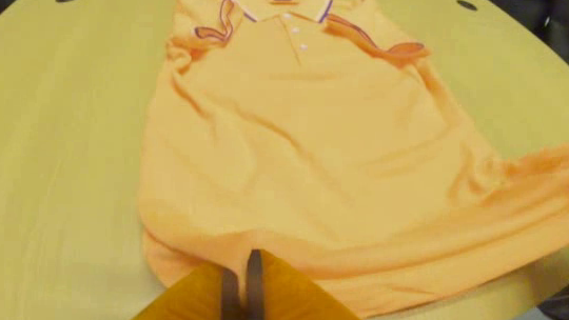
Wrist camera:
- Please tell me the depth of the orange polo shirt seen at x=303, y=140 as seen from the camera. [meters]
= 0.310
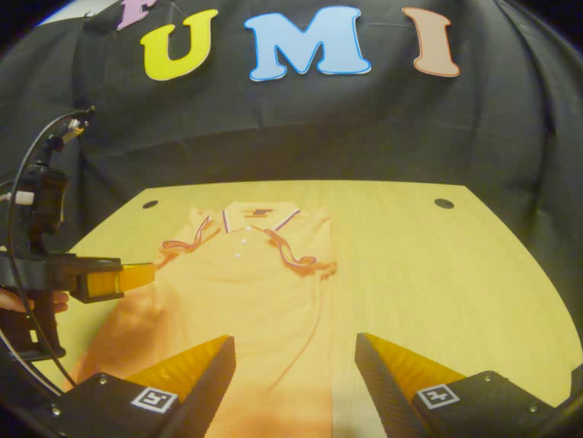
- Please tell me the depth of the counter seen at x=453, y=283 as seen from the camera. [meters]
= 0.318
